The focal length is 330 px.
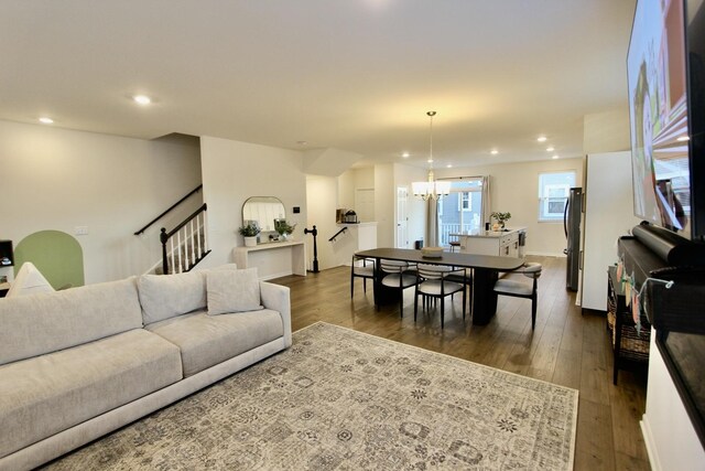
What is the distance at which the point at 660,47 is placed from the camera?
3.59 ft

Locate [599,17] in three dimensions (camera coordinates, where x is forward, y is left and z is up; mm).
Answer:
(2086, -1546, 1364)

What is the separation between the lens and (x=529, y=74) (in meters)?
2.97

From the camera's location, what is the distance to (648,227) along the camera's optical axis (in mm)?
1777

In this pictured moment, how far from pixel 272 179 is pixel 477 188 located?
20.2 ft

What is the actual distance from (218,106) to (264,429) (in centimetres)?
326

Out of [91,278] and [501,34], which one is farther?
[91,278]

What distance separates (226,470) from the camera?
178cm

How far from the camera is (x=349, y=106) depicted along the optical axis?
149 inches

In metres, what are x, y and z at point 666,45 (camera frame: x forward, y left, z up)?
(1.02, -0.96, 0.58)

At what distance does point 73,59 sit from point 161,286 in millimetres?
1873

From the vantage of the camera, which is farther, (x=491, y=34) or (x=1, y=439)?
(x=491, y=34)

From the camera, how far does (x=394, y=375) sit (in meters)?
2.72

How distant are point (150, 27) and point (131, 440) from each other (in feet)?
8.43

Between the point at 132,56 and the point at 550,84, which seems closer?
the point at 132,56

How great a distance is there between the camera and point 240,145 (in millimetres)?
5738

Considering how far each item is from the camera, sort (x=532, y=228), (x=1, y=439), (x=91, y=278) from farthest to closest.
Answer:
1. (x=532, y=228)
2. (x=91, y=278)
3. (x=1, y=439)

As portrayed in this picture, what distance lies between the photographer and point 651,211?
1.38 meters

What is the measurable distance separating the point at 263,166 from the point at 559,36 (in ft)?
16.1

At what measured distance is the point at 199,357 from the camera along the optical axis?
2.49m

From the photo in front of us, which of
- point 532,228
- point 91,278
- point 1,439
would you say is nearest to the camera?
point 1,439

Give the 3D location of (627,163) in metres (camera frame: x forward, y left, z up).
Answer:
(3.81, -3.14, 0.82)

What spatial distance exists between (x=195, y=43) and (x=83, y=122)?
10.3ft
